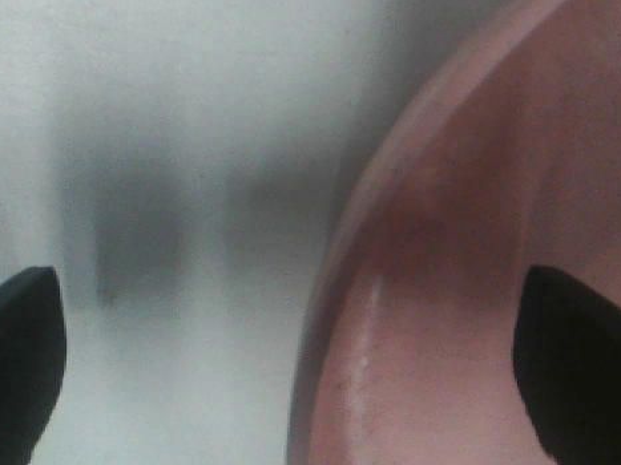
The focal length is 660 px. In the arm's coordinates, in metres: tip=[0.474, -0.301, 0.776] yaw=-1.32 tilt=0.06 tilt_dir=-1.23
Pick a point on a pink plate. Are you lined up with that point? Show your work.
Pink plate: pixel (394, 197)
Where the gripper would land: (282, 272)
Offset right in the image ≈ 0.020 m
Offset up in the image ≈ 0.020 m
Image right, in the arm's axes = (cos(yaw), sin(yaw)) = (cos(-1.32), sin(-1.32)) = (0.248, -0.969)
Image up, in the arm's axes = (-sin(yaw), cos(yaw)) = (0.969, 0.248)
Move = offset right × image right + offset up × image up = 0.020 × (0.248, -0.969) + 0.020 × (0.969, 0.248) = (0.024, -0.014) m
New position = tip + move = (0.474, -0.301) + (0.024, -0.014) = (0.498, -0.315) m
Length of the move = √(0.024² + (-0.014)²) = 0.028 m
Lined up (within 0.02 m)? 0.028 ≥ 0.02, so no
